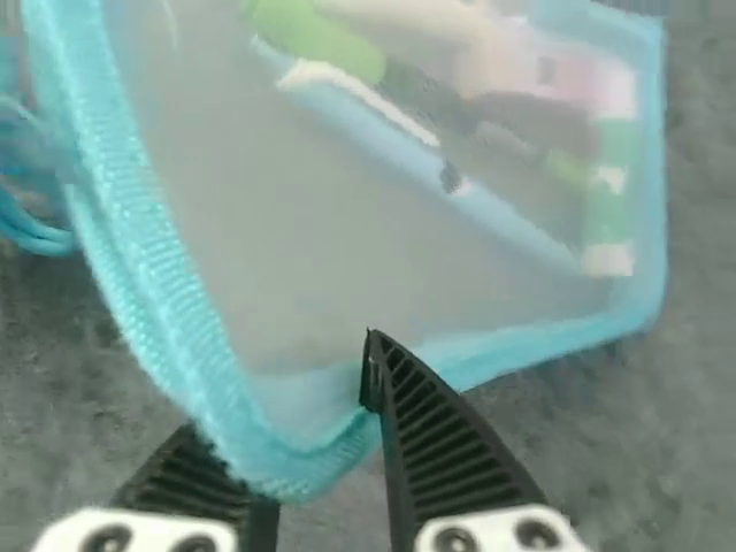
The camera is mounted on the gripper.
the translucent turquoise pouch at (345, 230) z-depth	16.4 cm
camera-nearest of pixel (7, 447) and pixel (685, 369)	pixel (7, 447)
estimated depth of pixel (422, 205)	17.1 cm
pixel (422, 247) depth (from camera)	16.9 cm
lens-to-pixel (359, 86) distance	17.2 cm
